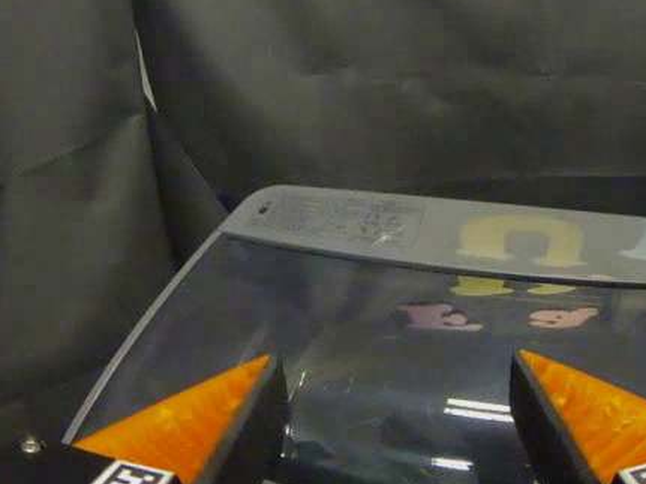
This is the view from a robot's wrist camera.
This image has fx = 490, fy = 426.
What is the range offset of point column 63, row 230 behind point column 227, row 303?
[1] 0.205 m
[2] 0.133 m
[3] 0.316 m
3
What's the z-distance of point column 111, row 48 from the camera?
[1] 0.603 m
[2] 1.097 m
1
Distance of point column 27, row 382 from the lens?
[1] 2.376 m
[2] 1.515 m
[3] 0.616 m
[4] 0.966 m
3
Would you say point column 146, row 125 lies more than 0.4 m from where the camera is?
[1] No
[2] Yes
2
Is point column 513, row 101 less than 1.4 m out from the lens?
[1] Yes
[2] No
1
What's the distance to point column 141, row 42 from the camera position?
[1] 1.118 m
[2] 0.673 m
2
